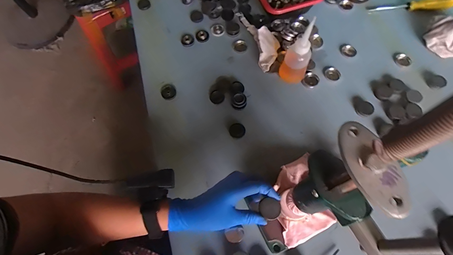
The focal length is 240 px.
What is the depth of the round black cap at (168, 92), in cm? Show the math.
Edges: (168, 83), (168, 100)
True size ≈ 3.6 cm
Size in pixels = 100 - 83 = 17 px
Distance from the camera = focal length × true size / size in pixels = 240 × 3.6 / 17 = 50.8 cm
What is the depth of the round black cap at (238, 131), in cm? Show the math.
Edges: (228, 130), (245, 130)
True size ≈ 3.5 cm
Size in pixels = 245 - 228 = 17 px
Distance from the camera = focal length × true size / size in pixels = 240 × 3.5 / 17 = 49.4 cm
